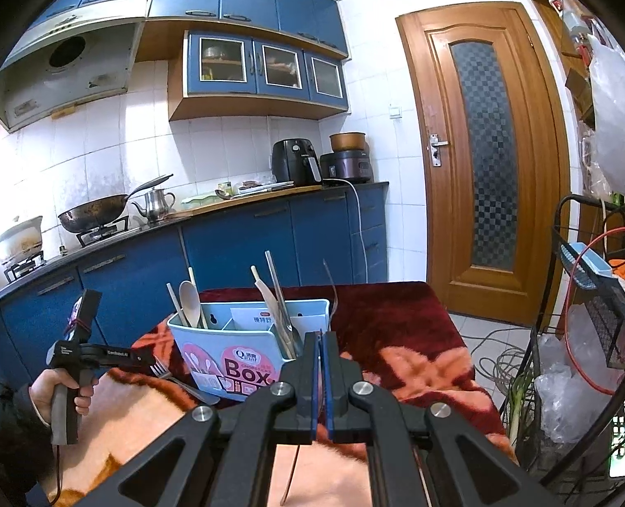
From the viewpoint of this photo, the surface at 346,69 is 1.4m away.
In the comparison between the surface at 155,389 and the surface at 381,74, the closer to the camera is the surface at 155,389.
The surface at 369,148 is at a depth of 1.5m.
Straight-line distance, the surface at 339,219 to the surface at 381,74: 1.0m.
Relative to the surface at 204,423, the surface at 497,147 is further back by 0.9m.
